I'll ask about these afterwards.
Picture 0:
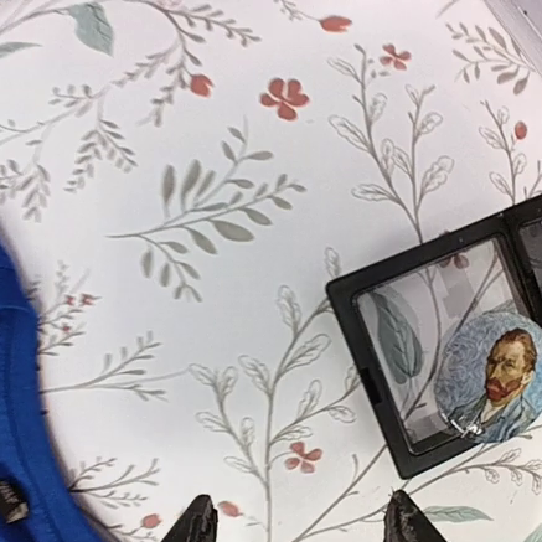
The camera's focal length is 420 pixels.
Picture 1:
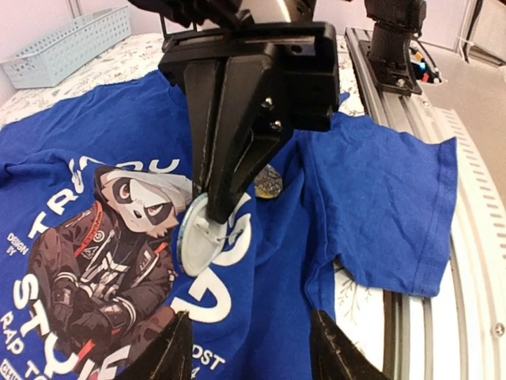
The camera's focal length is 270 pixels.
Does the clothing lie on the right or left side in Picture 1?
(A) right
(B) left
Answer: (B)
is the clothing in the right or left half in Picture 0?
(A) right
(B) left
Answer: (A)
